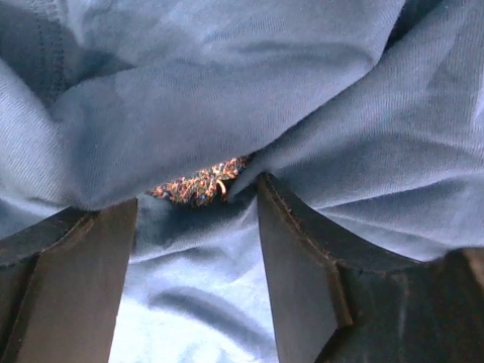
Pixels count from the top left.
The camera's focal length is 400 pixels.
**Which way should I jog the tool to line it up with the garment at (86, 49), left or right?**
Left

**What forward advance puts the fingertips level with the garment? Report lengths in centimetres. Round it.**
2cm

